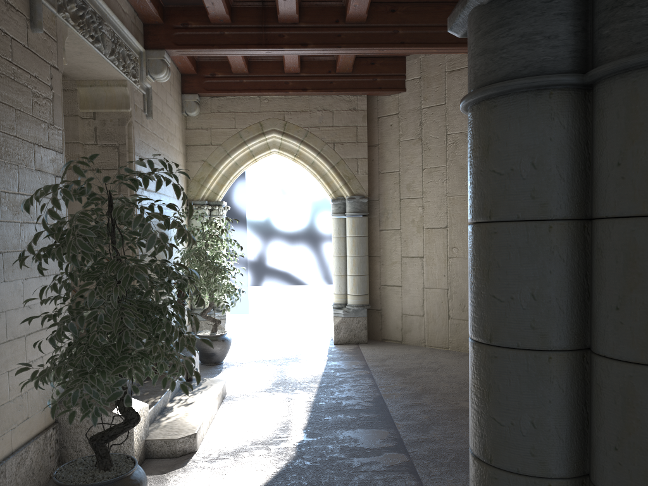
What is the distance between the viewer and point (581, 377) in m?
1.00

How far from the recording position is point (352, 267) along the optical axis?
6.66m

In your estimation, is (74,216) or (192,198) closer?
(74,216)

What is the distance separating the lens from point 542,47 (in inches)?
38.0

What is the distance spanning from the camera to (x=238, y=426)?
380 centimetres

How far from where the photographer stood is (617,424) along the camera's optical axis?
0.92 metres

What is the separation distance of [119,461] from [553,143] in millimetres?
2187

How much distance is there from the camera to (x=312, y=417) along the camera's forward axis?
398 centimetres

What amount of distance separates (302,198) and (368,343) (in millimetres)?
2746

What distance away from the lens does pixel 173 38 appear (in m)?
4.88

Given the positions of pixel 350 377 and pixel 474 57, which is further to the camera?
pixel 350 377

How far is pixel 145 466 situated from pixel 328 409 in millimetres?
1441

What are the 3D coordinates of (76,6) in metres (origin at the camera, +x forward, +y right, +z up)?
(3.36, -1.49, 1.57)

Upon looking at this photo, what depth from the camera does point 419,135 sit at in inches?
250

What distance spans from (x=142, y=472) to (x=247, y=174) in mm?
6457

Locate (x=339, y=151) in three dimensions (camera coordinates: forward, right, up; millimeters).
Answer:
(6592, 182, 1383)

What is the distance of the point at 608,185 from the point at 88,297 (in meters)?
1.73

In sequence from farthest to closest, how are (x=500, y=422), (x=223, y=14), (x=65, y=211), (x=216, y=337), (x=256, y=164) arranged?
(x=256, y=164), (x=216, y=337), (x=223, y=14), (x=65, y=211), (x=500, y=422)

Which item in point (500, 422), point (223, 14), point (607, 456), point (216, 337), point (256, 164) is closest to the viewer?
point (607, 456)

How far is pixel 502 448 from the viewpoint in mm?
1045

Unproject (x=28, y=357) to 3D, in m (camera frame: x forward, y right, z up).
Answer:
(2.76, -1.45, -0.44)

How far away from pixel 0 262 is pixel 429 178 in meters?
4.71
